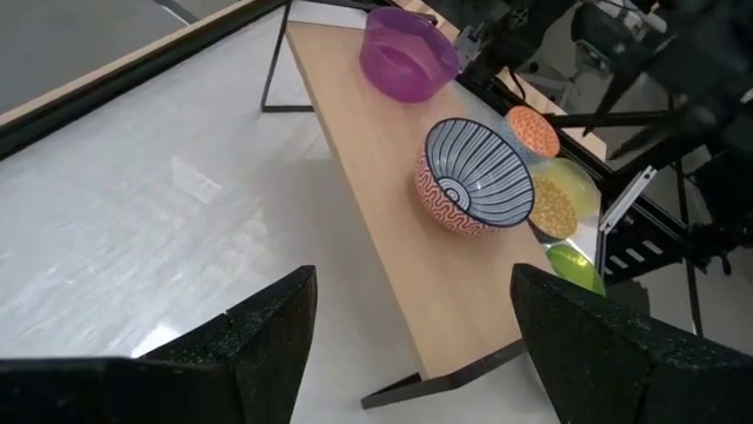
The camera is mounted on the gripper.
Is the target, the lowest bowl at pixel (x=474, y=184), left or right of where the fingers are? right
Camera-to-lowest bowl at pixel (x=474, y=184) range? 38.9 centimetres
